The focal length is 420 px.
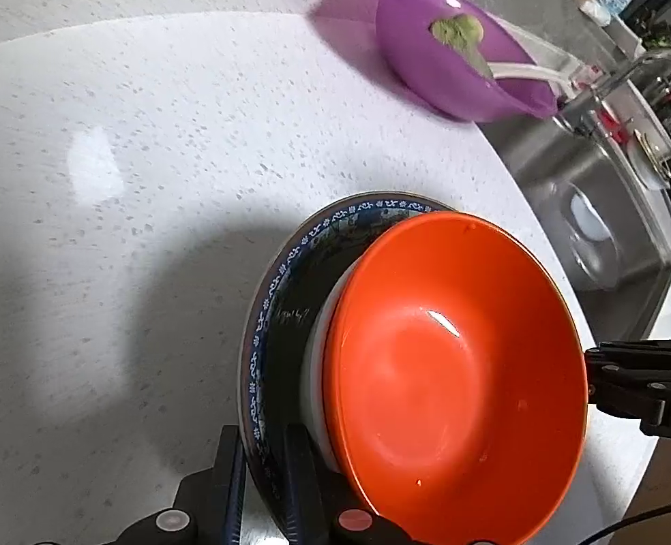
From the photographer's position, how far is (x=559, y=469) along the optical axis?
0.417 feet

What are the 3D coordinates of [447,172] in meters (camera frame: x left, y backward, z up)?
(-0.076, -0.273, 0.068)

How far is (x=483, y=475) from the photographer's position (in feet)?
0.469

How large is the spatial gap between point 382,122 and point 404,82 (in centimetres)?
8.7

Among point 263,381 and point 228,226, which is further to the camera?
point 228,226

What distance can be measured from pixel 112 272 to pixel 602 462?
1.233ft

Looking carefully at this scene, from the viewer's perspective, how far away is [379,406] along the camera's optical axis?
145mm

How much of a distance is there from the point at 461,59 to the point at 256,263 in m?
0.216

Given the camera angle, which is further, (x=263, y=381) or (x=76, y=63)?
(x=76, y=63)

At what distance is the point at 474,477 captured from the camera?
143 millimetres

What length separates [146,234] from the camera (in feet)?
0.525

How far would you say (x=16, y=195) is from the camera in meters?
0.146

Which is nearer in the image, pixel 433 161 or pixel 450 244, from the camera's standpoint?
pixel 450 244

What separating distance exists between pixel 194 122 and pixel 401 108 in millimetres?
160

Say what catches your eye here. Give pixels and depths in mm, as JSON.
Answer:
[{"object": "white bowl", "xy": [316, 372], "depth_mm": 109}, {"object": "blue-patterned plate", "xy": [277, 332], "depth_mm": 126}]

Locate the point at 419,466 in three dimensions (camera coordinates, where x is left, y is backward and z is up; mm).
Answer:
(-33, -143, -70)

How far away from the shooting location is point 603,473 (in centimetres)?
27.3

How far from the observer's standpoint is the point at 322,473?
0.094 metres
